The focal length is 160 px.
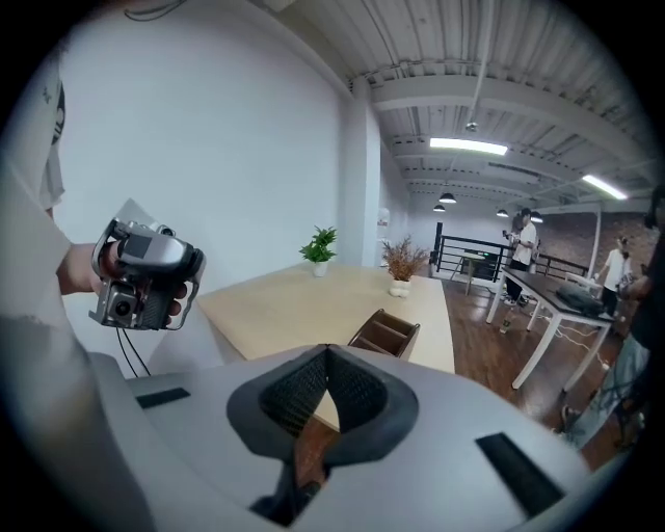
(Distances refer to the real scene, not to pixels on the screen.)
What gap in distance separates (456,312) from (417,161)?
157.80 inches

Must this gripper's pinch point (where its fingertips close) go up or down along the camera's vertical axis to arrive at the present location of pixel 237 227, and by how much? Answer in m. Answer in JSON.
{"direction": "up", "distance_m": 0.276}

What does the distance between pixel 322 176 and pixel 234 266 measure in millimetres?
1066

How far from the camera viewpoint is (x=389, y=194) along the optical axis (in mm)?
3228

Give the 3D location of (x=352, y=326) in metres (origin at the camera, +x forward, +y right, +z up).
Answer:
(0.488, 0.075, -0.191)

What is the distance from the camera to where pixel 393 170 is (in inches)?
127.10

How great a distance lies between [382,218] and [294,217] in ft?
5.09

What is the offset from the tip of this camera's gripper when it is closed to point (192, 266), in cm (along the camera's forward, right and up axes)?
(-0.7, -9.9, 5.4)

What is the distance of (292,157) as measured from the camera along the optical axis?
0.97 meters

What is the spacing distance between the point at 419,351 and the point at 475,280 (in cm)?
341.9

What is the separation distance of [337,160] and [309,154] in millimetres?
454

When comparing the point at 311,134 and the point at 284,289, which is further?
the point at 311,134

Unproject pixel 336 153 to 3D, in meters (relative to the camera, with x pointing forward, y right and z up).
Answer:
(1.392, 0.067, 1.170)

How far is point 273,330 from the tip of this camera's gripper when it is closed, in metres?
0.42

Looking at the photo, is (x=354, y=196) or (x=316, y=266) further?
(x=354, y=196)

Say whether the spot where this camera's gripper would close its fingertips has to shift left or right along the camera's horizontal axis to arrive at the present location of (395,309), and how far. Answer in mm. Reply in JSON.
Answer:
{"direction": "right", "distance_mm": 270}

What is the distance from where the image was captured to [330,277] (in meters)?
0.94

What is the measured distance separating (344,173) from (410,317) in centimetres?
162.3

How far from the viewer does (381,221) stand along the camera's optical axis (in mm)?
2218

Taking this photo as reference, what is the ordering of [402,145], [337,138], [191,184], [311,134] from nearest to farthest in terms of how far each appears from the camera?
[191,184]
[311,134]
[337,138]
[402,145]

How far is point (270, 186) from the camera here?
2.925ft

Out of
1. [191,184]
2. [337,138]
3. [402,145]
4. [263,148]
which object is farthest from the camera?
[402,145]

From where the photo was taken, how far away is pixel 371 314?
55.9 cm

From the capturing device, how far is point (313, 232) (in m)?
1.35

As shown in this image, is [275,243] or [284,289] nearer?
[284,289]

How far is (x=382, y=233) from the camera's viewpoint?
2.27 metres

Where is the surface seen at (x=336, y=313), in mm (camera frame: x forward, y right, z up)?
(570, 24, -169)
